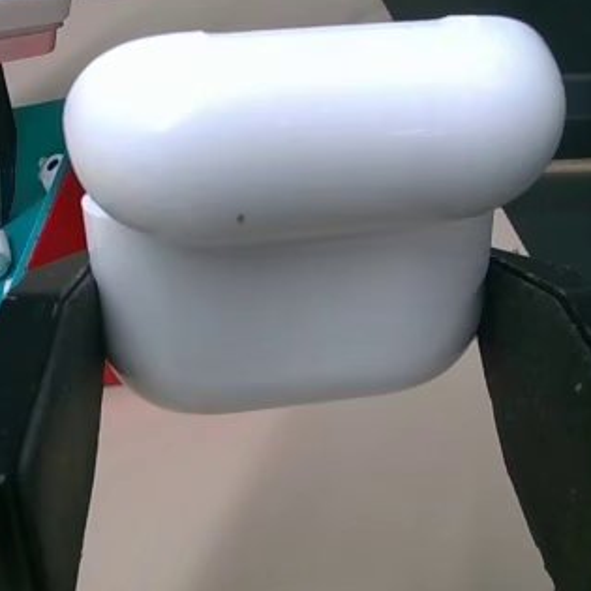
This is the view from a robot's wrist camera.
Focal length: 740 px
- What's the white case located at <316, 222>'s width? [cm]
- To grasp the white case located at <316, 222>, the gripper must open about 4.6 cm.
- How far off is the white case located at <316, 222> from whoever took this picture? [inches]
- The camera is separated from the white case located at <316, 222> by 2.9 in.
